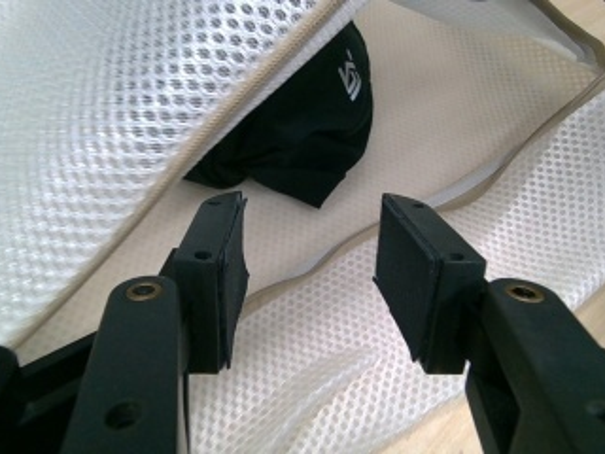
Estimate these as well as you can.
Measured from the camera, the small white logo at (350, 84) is 20 cm away.
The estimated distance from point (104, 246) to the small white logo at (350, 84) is 14 cm.
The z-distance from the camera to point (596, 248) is 21 cm.
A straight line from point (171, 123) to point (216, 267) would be 7 cm long.
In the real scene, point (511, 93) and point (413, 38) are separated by 7 cm, point to point.
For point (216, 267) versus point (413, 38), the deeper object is point (413, 38).
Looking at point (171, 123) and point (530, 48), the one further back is point (530, 48).
